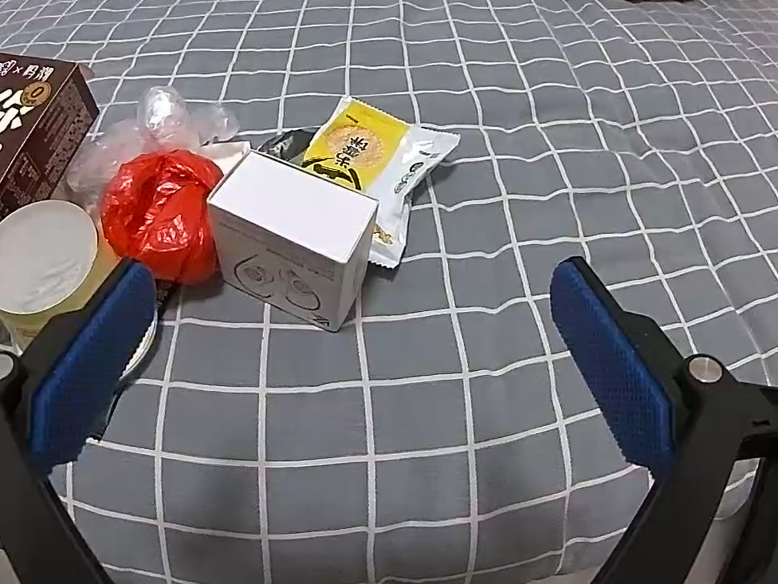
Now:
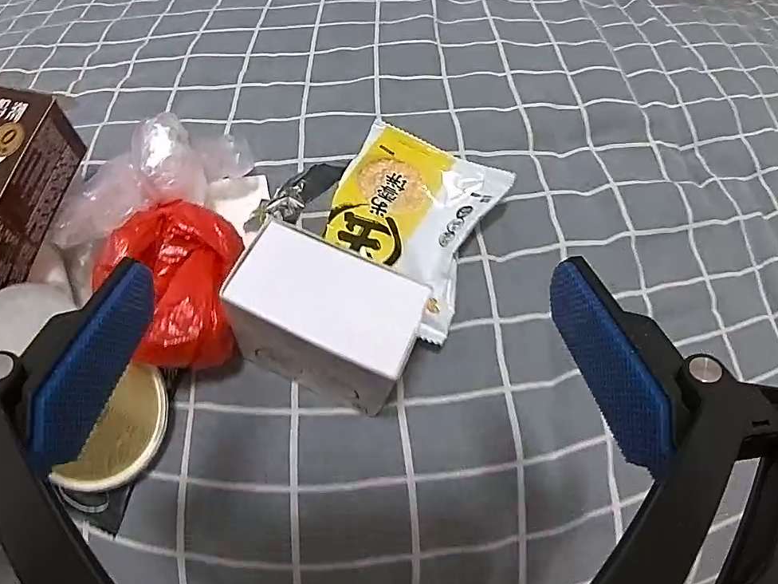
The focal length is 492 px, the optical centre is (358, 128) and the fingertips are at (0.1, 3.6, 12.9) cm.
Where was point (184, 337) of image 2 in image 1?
[176, 246]
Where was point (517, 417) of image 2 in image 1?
[462, 335]
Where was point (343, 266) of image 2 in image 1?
[315, 184]
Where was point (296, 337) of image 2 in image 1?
[270, 234]
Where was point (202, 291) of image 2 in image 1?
[192, 213]
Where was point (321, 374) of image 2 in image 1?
[289, 279]
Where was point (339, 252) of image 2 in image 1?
[312, 176]
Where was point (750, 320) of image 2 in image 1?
[689, 269]
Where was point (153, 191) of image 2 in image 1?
[154, 145]
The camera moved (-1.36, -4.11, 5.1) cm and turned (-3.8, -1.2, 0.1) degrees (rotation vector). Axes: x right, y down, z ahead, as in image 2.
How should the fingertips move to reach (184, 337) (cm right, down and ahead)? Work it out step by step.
Same point in image 1: (176, 246)
Lens distortion: too large to triangulate
Estimated depth ~ 17.8 cm
Right of the camera ~ -7.0 cm
Down from the camera ~ 8.4 cm
Offset = (right, down, depth) - fingertips = (-7.0, 8.4, 17.8) - (0.1, 3.6, 12.9) = (-7.1, 4.8, 4.9) cm
Would the fingertips close on that exact spot? no
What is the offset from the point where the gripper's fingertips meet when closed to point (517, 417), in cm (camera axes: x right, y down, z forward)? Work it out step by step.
Same point in image 1: (462, 335)
Lens distortion: too large to triangulate
Estimated depth ~ 18.9 cm
Right of the camera ~ 7.3 cm
Down from the camera ~ 13.2 cm
Offset = (right, down, depth) - fingertips = (7.3, 13.2, 18.9) - (0.1, 3.6, 12.9) = (7.2, 9.6, 6.0) cm
Would the fingertips close on that exact spot? no
